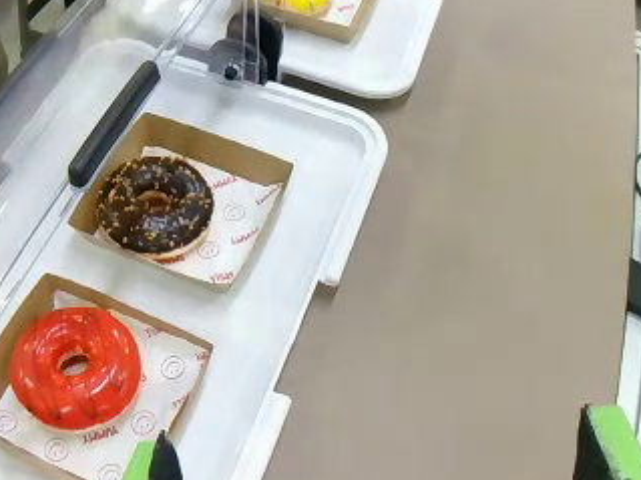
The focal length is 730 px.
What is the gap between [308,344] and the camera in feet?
1.805

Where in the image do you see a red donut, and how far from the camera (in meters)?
(77, 366), 0.488 meters

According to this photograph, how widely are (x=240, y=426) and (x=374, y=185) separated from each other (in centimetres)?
25.2

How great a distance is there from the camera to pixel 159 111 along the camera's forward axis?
2.073 feet

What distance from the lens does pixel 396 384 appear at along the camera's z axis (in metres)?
0.541

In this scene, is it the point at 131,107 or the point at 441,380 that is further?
the point at 441,380

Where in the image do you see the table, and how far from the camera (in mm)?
(477, 195), 649 mm

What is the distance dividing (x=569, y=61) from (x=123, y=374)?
0.586 m

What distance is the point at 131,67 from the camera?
0.451 m

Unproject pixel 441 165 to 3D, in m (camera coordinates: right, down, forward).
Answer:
(0.111, -0.068, 0.663)

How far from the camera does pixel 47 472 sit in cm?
45.3

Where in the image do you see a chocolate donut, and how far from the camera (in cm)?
(157, 199), 57.0 cm

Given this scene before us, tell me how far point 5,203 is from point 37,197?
2.0 centimetres

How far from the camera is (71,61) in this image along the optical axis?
459 mm

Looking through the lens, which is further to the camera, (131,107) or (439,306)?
(439,306)

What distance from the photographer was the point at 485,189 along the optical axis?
65.4 cm

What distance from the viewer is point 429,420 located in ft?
1.734

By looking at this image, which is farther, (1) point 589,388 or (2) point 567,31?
(2) point 567,31

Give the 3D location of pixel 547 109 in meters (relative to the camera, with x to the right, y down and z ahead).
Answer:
(0.236, -0.135, 0.725)

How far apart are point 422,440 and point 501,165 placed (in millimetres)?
283
